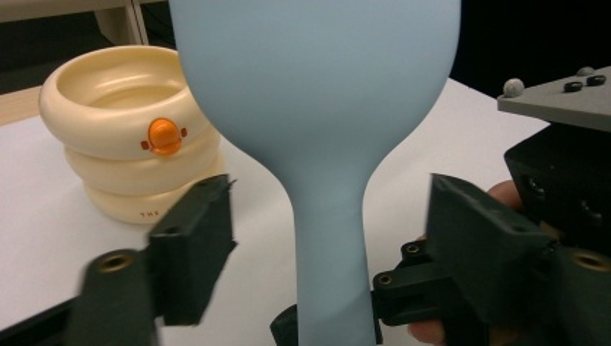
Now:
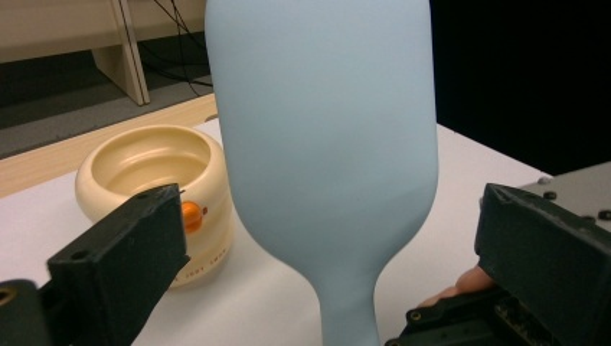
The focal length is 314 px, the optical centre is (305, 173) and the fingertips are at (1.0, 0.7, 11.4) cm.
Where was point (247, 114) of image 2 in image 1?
out of view
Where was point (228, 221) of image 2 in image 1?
[217, 150]
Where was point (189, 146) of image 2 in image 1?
[174, 74]
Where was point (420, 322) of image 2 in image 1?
[416, 254]
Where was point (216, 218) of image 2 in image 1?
[203, 146]
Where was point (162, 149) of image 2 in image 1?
[144, 75]
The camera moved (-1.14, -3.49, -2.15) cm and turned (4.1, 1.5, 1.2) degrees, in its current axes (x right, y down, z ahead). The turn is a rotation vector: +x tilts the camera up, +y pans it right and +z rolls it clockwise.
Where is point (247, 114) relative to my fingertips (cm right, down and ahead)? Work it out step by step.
Same point in image 1: out of view, so can't triangulate
Depth by eye ≈ 8.1 cm
Right of the camera = (x - centre x) * depth / focal length = (247 - 305) * 8.1 / 314 = -1.5 cm
Down from the camera = (y - centre y) * depth / focal length = (114 - 173) * 8.1 / 314 = -1.5 cm
Offset = (right, down, depth) - fingertips = (-1.5, -1.5, 8.1) - (1.0, 0.7, 11.4) = (-2.5, -2.2, -3.3) cm
Between the fingers? no
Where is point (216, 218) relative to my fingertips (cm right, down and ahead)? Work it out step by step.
Same point in image 1: (203, 146)
Lens distortion: small
Without the rotation = (203, 146) rotated by (-4.1, -1.5, -1.2) degrees = (194, 171)
Shift in y = 171 - 218 = -47 px
Pixels from centre = 171 - 173 = -2 px
Depth = (focal length * move down - pixels from centre * move ahead) / shift = (314 * (-3.49) - (-2) * (-2.15)) / (-47) = (-1095.86 - 4.3) / (-47) = -1100.16 / (-47) = 23.4 cm
Right of the camera = (x - centre x) * depth / focal length = (216 - 305) * 23.4 / 314 = -6.6 cm
Down from the camera = (y - centre y) * depth / focal length = (218 - 173) * 23.4 / 314 = 3.4 cm
Offset = (right, down, depth) - fingertips = (-6.6, 3.4, 23.4) - (1.0, 0.7, 11.4) = (-7.6, 2.7, 12.0) cm
Between the fingers? no
